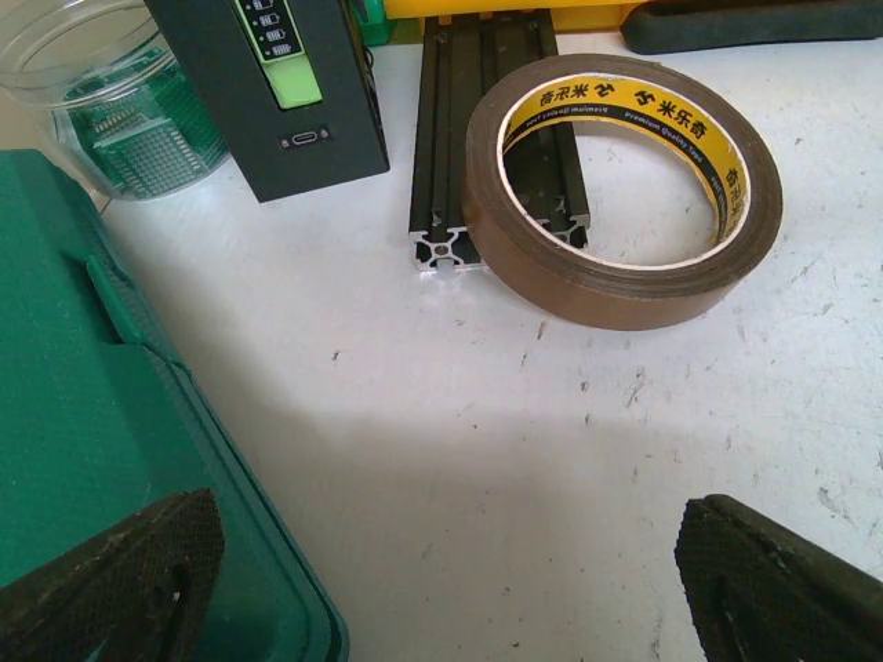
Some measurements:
Query: Give me the width of the tape roll, please. Use metres. Just the number.
Result: 0.097
Query: I need the actual distance from the teal bin at 108,426 to the tape roll at 639,95, not the on-screen one. Use metres. Just the number.
Result: 0.188
Query: Tell me the distance between the camera and the tape roll. Use metres. Just the number.
Result: 0.185
